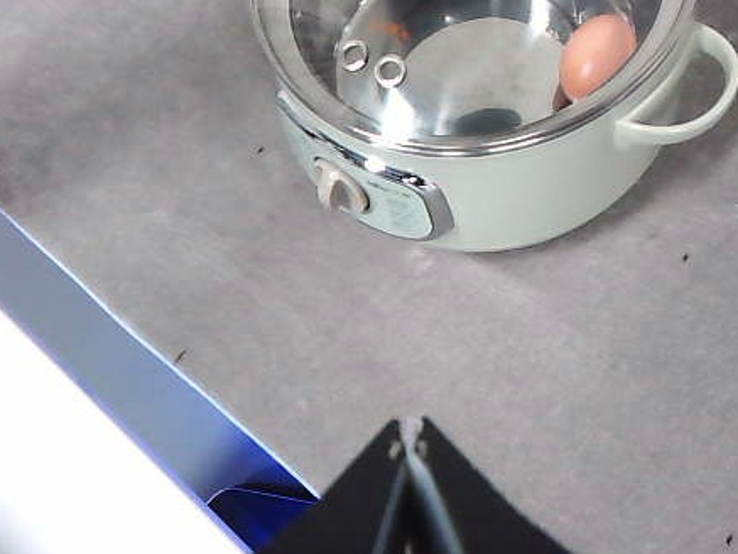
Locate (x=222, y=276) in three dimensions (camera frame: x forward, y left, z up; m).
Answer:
(0.523, 0.099, 0.000)

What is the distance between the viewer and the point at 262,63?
58.4 centimetres

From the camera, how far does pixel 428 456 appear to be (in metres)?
0.111

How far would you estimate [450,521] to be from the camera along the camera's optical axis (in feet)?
0.300

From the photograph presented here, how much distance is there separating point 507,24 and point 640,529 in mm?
341

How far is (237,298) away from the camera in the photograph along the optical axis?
51.4 cm

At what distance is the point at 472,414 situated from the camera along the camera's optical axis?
455 mm

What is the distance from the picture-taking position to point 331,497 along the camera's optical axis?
98 mm

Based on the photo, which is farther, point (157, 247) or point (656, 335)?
point (157, 247)

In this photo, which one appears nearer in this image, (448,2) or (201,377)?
(201,377)

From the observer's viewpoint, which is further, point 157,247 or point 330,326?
point 157,247

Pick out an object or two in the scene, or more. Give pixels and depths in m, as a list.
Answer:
- pot (532, 193): 0.401 m
- brown-orange egg (598, 54): 0.432 m
- lid (465, 41): 0.533 m

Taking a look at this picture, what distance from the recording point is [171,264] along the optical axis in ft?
1.750

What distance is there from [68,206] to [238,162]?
0.128 metres

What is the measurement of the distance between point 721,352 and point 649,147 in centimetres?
12.9

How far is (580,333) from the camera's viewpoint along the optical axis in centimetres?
46.0

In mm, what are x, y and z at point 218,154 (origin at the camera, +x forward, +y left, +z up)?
(561, 109, 89)

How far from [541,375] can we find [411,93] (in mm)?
214
